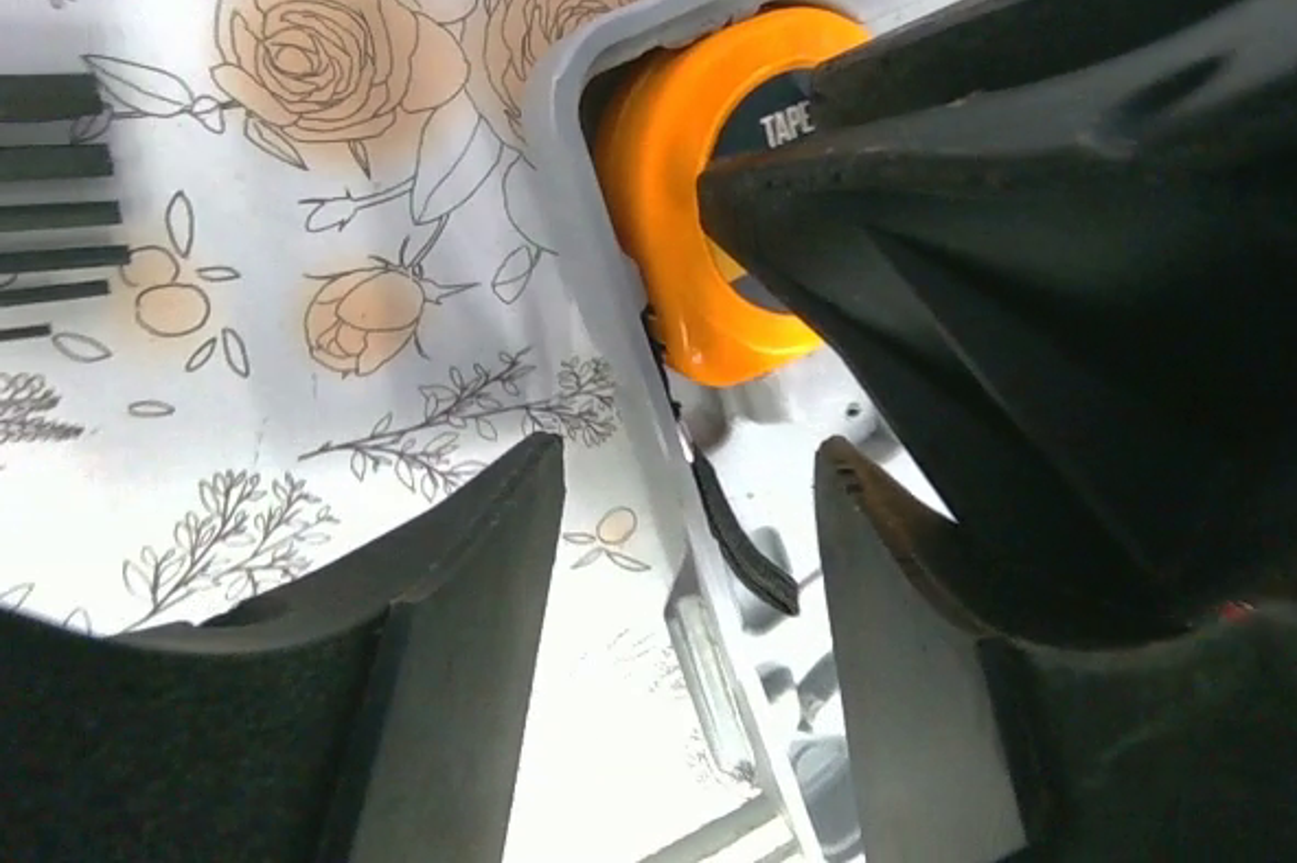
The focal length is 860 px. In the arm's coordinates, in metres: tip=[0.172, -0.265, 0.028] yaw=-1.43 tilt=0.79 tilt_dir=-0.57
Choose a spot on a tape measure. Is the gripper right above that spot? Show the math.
Tape measure: pixel (728, 95)
Spot straight below the gripper: (679, 451)
Offset right in the image: about 0.005 m
Offset up in the image: about 0.061 m
Image right, in the arm's axes = (cos(yaw), sin(yaw)) = (cos(-1.43), sin(-1.43)) = (0.140, -0.990)
Image up, in the arm's axes = (-sin(yaw), cos(yaw)) = (0.990, 0.140)
Move = offset right * image right + offset up * image up = 0.005 * (0.140, -0.990) + 0.061 * (0.990, 0.140) = (0.061, 0.004) m
New position = tip + move = (0.172, -0.265) + (0.061, 0.004) = (0.233, -0.261) m
Length of the move = sqrt(0.061^2 + 0.004^2) = 0.061 m
Lined up (within 0.02 m)? 0.061 >= 0.02, so no
